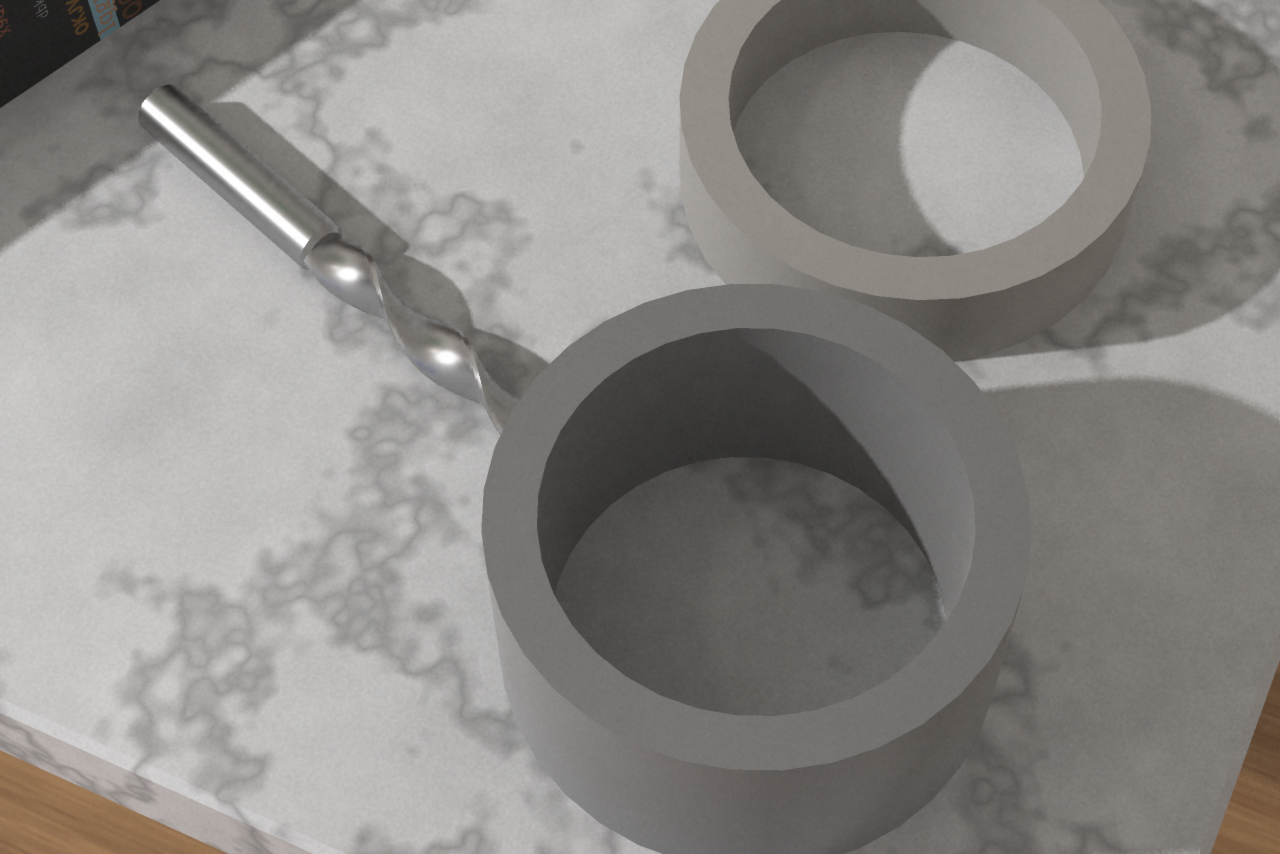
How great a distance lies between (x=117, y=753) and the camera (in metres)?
0.45

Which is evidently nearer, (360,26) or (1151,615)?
(1151,615)

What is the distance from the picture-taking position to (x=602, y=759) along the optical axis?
0.41 meters

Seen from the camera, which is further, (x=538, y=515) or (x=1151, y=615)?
(x=1151, y=615)

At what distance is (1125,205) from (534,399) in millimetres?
131

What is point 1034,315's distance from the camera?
48.1 cm

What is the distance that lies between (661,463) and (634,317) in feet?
0.15

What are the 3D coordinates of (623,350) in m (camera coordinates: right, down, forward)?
(-0.003, -0.014, 0.432)

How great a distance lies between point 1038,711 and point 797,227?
4.16 inches

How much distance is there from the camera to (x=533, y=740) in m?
0.44

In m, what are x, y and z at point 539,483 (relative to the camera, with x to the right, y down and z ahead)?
(-0.018, 0.010, 0.419)

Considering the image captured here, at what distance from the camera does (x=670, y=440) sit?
1.522 ft

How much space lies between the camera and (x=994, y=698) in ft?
1.47

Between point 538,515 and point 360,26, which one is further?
point 360,26

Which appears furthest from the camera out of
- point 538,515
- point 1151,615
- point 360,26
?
point 360,26

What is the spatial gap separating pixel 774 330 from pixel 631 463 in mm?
46

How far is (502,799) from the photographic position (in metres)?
0.44

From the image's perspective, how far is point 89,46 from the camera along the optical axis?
52.8 centimetres

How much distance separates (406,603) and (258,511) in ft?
0.12

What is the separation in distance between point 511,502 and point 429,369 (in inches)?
2.79

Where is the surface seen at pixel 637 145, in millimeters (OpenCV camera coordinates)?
(-1, -60, 514)

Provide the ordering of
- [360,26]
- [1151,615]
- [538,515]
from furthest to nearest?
1. [360,26]
2. [1151,615]
3. [538,515]

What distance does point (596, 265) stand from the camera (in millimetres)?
499
